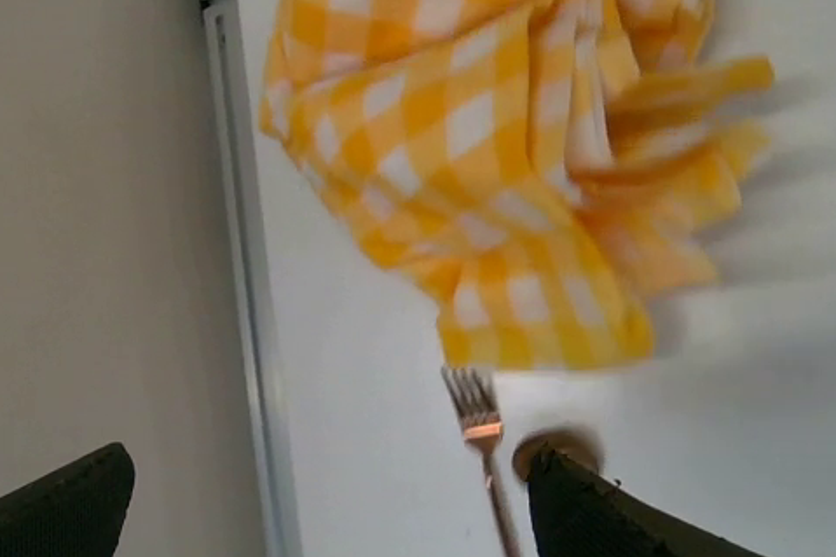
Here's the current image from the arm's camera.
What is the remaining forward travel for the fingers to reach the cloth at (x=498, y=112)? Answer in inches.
7.0 inches
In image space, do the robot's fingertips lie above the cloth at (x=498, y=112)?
no
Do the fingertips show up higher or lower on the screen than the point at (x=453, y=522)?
higher
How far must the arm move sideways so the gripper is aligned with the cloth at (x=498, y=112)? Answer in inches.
2.5 inches right
